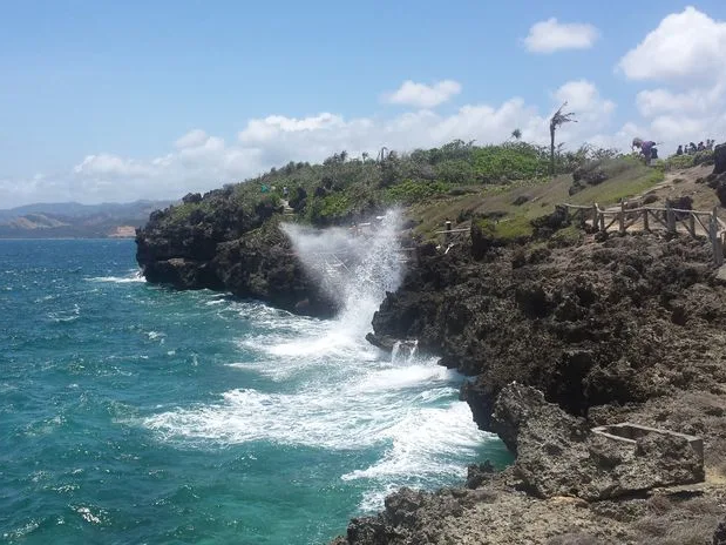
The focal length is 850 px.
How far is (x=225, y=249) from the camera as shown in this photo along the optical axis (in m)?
67.2

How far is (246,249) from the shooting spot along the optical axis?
211 feet

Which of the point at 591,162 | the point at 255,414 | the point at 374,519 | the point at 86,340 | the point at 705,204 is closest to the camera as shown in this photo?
the point at 374,519

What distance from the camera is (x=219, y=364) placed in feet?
121

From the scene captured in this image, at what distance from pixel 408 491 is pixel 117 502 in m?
9.42

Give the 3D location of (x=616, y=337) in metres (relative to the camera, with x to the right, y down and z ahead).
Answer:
(6.58, 1.69, 22.34)

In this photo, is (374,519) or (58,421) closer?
(374,519)

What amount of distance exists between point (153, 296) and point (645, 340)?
49908 millimetres

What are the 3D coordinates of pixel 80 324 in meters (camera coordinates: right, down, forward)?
(-17.35, 3.20, 51.54)

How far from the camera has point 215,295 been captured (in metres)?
64.9

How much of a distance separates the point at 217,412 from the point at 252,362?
8730 mm

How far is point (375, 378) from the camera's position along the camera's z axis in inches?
1271

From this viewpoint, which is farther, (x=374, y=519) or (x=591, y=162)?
(x=591, y=162)

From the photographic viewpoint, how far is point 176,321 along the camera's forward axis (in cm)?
5126

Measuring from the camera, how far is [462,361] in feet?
97.4

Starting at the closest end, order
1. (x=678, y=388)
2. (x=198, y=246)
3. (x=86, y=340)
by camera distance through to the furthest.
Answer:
1. (x=678, y=388)
2. (x=86, y=340)
3. (x=198, y=246)

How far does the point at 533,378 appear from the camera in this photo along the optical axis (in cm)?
2222

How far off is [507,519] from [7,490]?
14.5 metres

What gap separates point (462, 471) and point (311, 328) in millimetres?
26601

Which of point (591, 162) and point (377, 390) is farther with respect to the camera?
point (591, 162)

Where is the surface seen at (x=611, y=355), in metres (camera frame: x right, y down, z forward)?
(6.27, 2.09, 21.69)

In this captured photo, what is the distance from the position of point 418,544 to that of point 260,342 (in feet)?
99.0

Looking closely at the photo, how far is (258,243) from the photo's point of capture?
2498 inches
